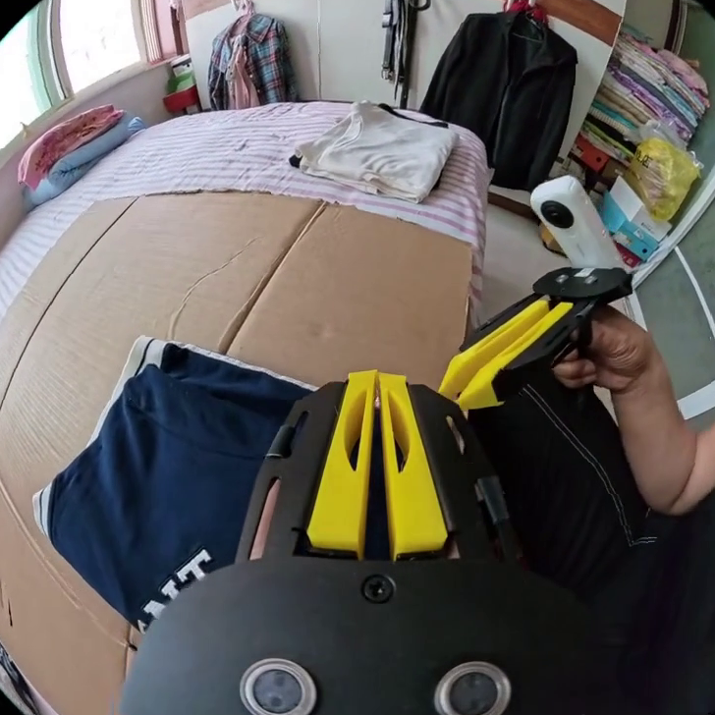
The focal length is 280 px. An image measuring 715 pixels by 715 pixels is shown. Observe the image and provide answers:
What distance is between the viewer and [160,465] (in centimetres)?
23.2

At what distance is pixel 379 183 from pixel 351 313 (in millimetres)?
359

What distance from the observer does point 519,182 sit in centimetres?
137.5

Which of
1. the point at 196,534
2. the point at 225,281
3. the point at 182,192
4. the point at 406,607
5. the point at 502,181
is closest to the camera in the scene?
the point at 406,607

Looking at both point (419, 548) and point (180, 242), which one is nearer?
point (419, 548)

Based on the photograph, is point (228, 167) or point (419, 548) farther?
point (228, 167)

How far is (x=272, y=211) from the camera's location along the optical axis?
1.579 ft

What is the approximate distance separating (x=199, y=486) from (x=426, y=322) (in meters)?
0.343

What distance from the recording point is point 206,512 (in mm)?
214

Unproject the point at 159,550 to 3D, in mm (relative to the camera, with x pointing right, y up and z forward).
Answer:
(-197, -183, 186)

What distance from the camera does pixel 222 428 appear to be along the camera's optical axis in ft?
0.817

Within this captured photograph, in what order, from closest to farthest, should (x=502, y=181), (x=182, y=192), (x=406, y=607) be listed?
(x=406, y=607)
(x=182, y=192)
(x=502, y=181)

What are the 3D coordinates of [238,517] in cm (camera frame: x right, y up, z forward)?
(-11.2, -14.4, 21.4)

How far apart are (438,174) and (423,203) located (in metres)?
0.113

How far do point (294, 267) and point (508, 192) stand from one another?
1.781 metres

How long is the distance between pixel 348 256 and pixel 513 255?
4.646 feet

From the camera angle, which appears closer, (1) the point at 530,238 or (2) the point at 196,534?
(2) the point at 196,534

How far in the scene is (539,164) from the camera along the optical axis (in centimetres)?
119.6

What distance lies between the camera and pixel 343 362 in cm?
34.3

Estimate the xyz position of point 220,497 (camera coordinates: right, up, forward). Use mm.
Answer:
(-132, -130, 222)

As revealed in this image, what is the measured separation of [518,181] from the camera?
137.2 centimetres

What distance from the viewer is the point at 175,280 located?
1.338 ft

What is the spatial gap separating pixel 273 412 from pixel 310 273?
229 mm
